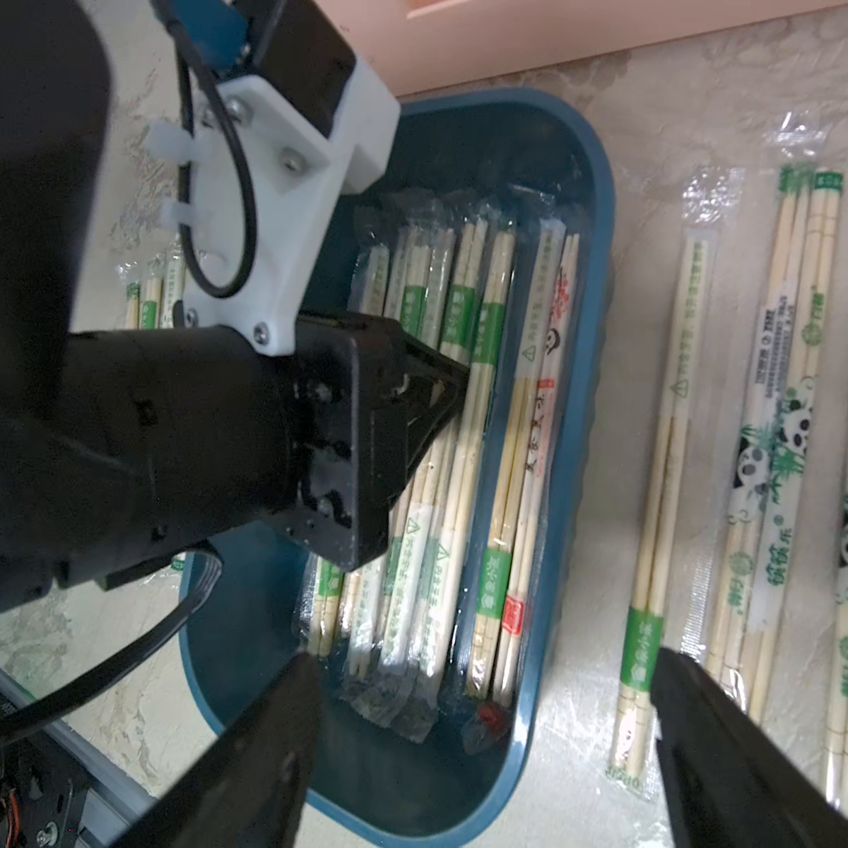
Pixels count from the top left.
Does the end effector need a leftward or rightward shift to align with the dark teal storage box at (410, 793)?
left

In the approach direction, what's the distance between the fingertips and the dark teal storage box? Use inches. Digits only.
1.3

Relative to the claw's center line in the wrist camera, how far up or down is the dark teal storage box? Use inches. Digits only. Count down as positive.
3.8

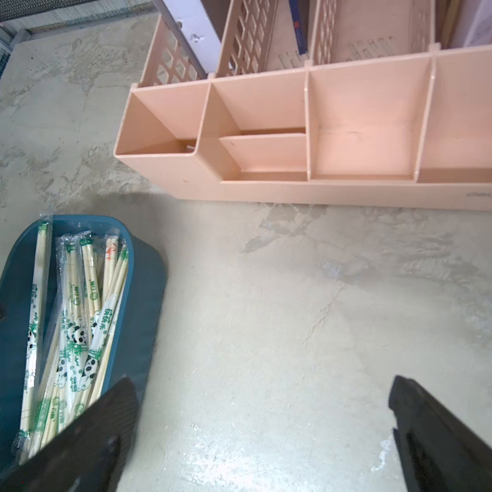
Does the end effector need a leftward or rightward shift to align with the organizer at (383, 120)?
right

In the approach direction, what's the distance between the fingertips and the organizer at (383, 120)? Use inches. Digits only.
7.5

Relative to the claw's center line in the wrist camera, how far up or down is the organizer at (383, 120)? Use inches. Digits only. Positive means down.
-2.8

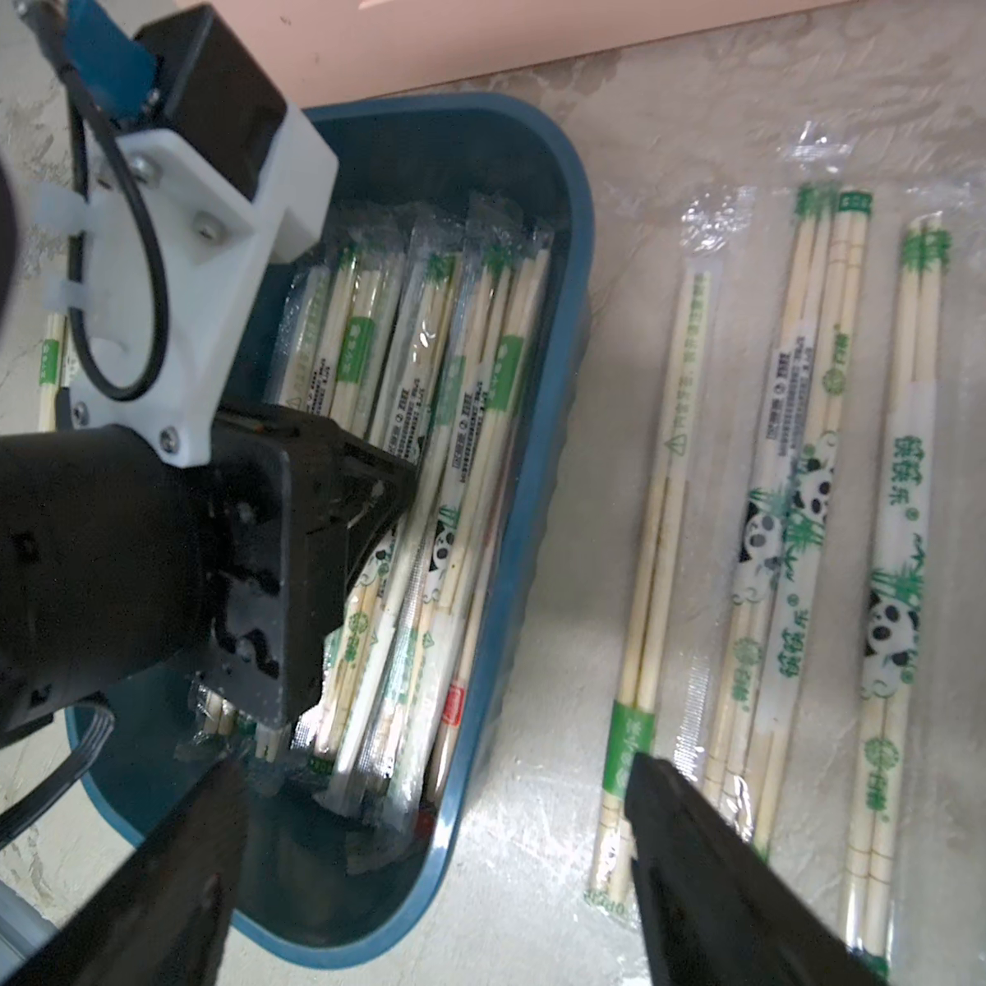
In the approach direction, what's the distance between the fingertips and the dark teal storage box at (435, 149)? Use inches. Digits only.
6.2

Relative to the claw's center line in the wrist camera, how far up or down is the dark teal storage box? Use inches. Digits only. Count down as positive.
-3.9

